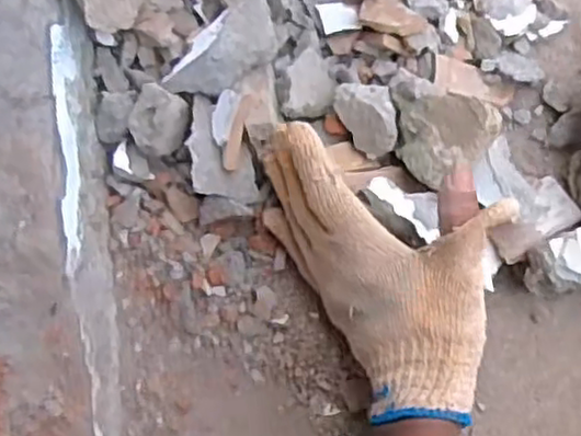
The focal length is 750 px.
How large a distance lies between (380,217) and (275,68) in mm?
138

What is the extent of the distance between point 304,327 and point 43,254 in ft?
0.540

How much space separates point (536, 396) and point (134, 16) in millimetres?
352

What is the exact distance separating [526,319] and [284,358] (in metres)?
0.164

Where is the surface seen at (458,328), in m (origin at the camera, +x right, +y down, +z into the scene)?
(0.092, 0.060, 0.404)

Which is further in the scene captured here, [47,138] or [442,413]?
[47,138]

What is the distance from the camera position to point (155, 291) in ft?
1.706

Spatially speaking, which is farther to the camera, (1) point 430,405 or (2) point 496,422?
(2) point 496,422

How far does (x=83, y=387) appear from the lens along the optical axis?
18.76 inches

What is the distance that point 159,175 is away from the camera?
502 millimetres

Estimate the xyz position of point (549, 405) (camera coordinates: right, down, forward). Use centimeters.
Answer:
(17.1, 12.5, 48.4)

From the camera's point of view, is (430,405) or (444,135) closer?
(430,405)

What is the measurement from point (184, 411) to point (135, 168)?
167 millimetres

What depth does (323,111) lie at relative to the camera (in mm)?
500

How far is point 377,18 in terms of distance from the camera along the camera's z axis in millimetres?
474

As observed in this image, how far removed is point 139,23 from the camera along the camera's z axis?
481 millimetres

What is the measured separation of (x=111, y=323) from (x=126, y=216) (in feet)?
0.231

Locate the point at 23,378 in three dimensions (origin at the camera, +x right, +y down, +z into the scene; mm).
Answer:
(-153, 93, 457)

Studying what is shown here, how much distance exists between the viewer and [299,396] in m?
0.505

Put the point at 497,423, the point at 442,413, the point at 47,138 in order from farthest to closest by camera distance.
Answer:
the point at 497,423, the point at 47,138, the point at 442,413

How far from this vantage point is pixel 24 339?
453 millimetres

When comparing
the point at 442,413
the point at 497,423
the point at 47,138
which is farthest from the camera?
the point at 497,423

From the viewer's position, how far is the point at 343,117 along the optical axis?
485 mm
